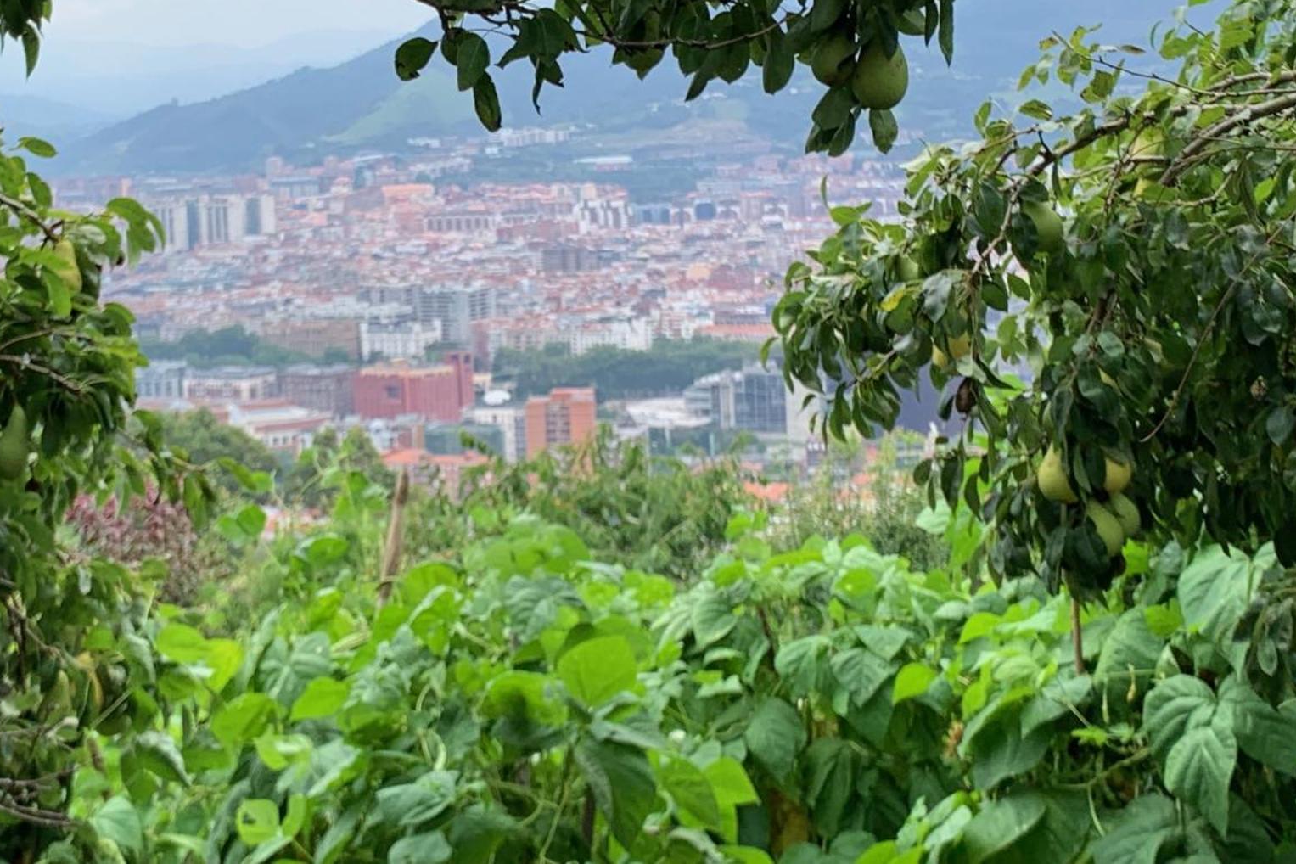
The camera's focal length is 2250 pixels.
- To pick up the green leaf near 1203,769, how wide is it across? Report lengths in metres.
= 0.10
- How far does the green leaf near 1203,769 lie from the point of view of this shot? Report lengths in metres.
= 2.32
